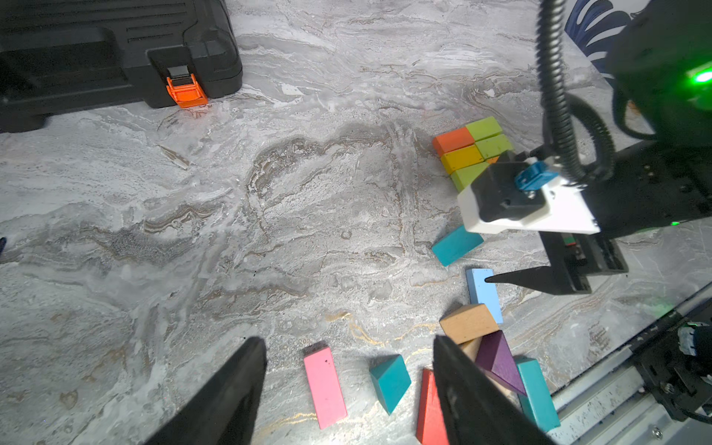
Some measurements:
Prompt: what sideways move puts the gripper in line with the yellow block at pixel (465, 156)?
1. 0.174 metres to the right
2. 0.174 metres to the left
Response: 1

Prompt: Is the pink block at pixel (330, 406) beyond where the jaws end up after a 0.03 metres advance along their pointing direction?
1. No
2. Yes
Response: 2

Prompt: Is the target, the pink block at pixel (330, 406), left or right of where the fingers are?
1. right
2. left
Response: 2

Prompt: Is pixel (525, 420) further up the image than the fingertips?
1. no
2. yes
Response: 1

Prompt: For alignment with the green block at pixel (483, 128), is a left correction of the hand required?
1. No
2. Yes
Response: 1

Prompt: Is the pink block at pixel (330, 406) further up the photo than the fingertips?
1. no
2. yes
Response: 1

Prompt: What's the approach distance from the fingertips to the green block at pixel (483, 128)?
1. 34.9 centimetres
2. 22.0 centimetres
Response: 1

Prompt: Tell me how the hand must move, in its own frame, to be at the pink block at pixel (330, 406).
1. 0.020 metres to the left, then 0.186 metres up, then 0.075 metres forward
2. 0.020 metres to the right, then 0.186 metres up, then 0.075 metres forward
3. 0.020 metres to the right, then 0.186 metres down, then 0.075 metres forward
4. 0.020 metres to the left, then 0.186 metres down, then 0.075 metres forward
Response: 4

